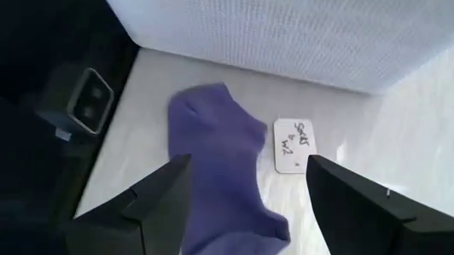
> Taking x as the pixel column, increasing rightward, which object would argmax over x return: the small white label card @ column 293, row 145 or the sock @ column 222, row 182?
the small white label card
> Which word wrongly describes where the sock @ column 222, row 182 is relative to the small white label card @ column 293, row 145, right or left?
right
